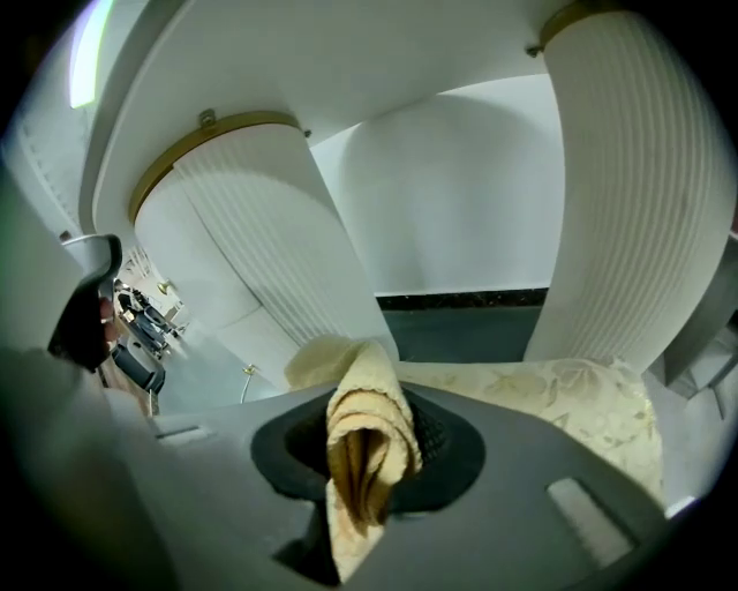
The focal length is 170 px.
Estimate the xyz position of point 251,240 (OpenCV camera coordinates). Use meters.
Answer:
(-0.151, -0.071, 0.194)

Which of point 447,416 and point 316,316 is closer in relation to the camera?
point 447,416

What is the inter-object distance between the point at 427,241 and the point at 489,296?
1.077 ft

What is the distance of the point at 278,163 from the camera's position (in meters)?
0.19

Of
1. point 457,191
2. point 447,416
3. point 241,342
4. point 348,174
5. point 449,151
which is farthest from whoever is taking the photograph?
point 348,174

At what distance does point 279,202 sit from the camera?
0.20 metres

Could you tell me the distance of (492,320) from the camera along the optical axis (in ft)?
1.87

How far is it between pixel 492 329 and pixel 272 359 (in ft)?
2.22

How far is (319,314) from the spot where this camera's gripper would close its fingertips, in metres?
0.20

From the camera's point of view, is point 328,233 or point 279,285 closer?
point 279,285

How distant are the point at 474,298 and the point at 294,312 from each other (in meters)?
0.65

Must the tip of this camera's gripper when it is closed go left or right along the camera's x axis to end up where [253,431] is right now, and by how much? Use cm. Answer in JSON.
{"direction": "left", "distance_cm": 3.3}

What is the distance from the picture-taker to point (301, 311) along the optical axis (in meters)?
0.27

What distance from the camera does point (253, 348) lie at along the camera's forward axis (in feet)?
0.88

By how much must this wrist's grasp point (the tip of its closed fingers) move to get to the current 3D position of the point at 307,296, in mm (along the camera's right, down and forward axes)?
(-92, -52, 163)

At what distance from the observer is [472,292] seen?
0.62 metres

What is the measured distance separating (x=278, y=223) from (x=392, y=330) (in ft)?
2.00

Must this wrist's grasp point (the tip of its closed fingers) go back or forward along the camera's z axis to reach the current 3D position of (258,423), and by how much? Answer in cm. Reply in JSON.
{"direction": "back", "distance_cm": 5.7}

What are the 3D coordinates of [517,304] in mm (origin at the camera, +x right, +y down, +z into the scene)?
(573, 33, 555)

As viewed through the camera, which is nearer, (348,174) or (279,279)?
(279,279)

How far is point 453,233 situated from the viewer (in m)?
0.51

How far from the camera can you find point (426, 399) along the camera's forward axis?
7.5cm

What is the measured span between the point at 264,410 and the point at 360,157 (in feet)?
1.99

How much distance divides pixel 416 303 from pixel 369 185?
1.626 ft

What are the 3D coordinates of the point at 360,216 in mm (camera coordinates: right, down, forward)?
(-31, -279, 581)

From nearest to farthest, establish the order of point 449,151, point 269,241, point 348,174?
point 269,241, point 449,151, point 348,174

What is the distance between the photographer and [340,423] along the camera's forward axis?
6.7cm
